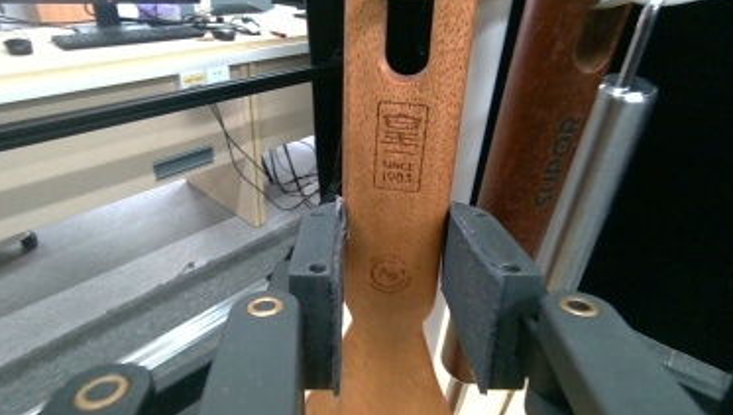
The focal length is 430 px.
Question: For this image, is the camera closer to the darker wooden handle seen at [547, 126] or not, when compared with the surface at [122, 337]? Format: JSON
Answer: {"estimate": true}

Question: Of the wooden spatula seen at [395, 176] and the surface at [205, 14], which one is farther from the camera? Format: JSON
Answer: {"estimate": "surface at [205, 14]"}

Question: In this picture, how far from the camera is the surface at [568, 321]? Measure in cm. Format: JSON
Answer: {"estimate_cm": 6.6}

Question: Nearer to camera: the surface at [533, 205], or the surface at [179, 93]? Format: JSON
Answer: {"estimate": "surface at [533, 205]"}

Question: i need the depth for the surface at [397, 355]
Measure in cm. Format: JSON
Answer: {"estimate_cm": 11.3}

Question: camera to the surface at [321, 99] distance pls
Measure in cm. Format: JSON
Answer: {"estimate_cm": 130.7}

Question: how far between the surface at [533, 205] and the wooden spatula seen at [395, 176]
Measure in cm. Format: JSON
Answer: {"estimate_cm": 3.5}

